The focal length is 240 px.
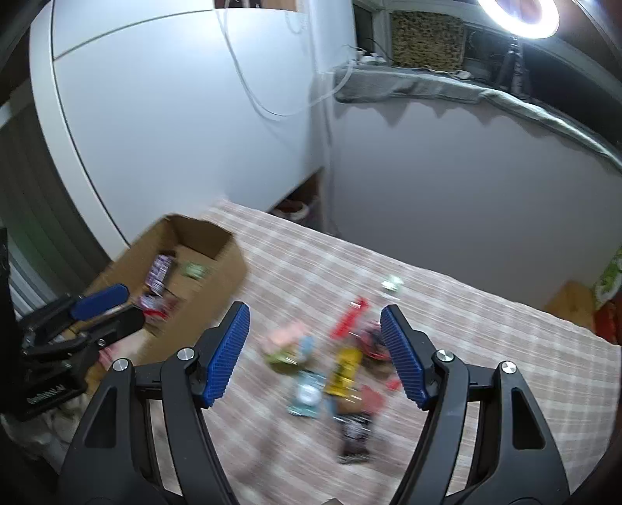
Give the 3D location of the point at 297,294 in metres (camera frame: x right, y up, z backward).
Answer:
(-0.016, -0.056, -0.273)

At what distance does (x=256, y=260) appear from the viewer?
12.54 inches

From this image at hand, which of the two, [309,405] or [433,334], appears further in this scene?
[433,334]

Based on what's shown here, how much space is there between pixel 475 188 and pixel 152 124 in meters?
0.738

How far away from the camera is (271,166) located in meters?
0.579

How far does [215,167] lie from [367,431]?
1.601 ft

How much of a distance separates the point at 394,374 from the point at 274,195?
1.761ft

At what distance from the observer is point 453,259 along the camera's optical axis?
0.703 meters

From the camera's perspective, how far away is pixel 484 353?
7.30 inches

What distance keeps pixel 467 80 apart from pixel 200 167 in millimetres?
916

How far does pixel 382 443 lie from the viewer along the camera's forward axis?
0.147 m

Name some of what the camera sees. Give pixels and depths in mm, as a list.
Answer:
- checked tablecloth [486,330]: 203 mm
- open brown cardboard box [218,268]: 235 mm

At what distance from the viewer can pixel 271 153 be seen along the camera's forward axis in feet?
1.834

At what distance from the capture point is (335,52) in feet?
1.906

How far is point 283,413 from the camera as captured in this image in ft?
0.582

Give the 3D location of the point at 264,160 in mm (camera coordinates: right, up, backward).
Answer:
(-116, 208, -548)

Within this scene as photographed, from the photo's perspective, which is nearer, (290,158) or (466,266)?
(290,158)

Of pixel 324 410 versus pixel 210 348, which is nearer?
pixel 210 348
